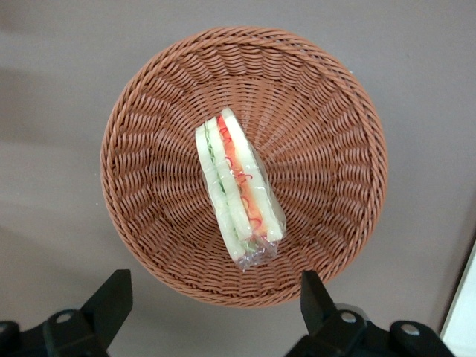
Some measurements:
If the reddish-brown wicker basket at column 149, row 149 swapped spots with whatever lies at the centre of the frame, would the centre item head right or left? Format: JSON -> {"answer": "left"}
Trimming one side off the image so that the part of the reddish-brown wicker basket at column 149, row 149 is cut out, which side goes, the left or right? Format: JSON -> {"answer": "left"}
